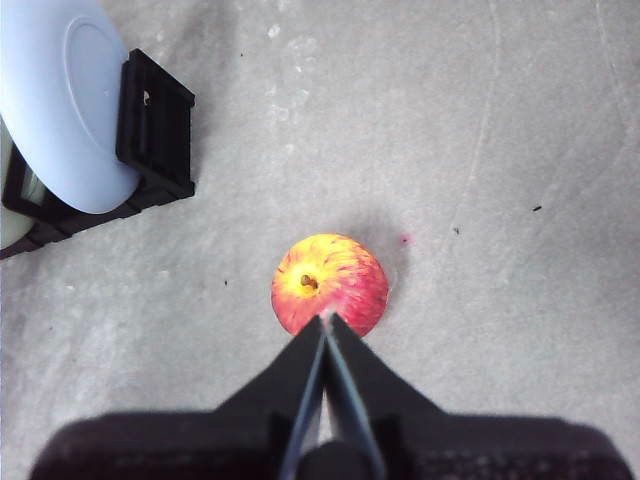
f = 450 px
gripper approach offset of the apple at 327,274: 13.6 cm
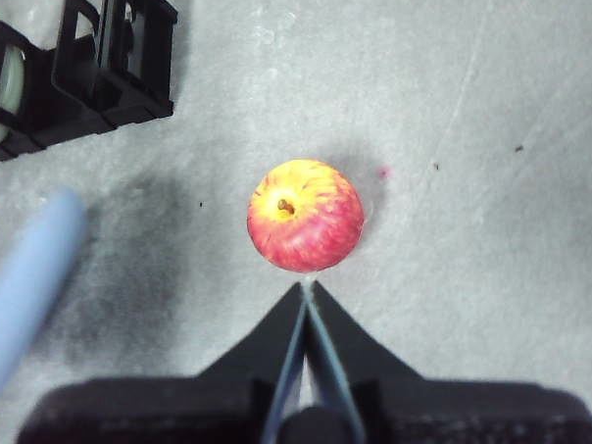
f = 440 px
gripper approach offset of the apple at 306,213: 13.5 cm
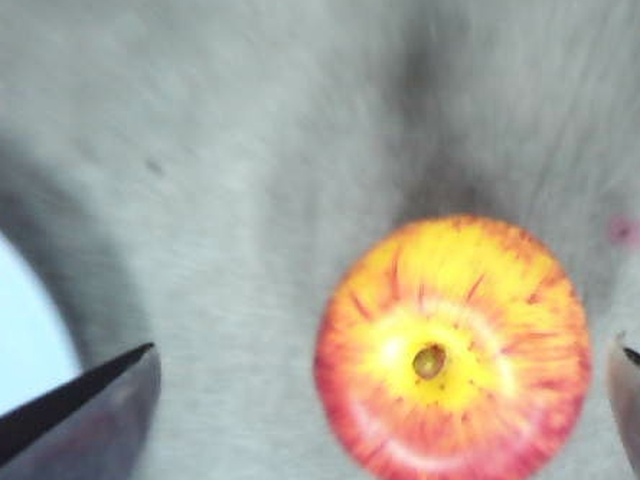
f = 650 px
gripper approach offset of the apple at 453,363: 2.2 cm
